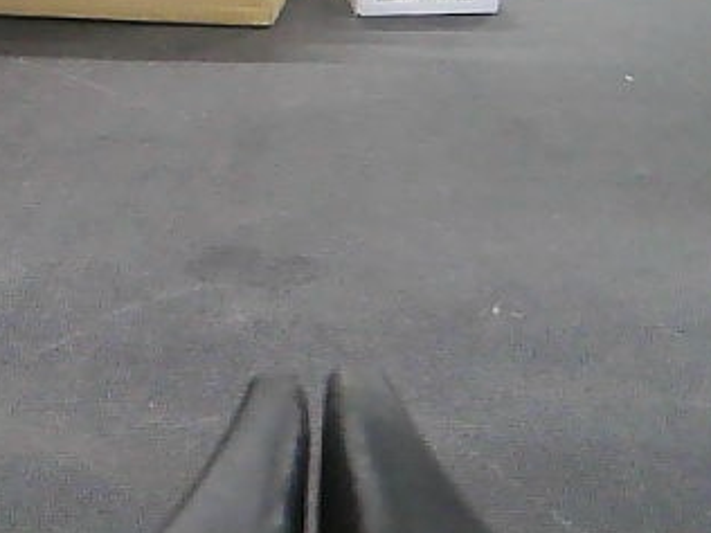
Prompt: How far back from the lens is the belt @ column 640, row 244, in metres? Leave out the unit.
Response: 0.607

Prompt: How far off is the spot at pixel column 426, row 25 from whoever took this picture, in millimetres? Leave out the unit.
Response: 1035

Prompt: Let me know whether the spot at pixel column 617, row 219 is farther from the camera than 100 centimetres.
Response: No.

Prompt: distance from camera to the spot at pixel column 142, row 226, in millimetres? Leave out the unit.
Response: 614

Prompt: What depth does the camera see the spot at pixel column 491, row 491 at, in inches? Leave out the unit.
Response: 16.3

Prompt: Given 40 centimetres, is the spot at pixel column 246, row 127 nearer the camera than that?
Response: No.

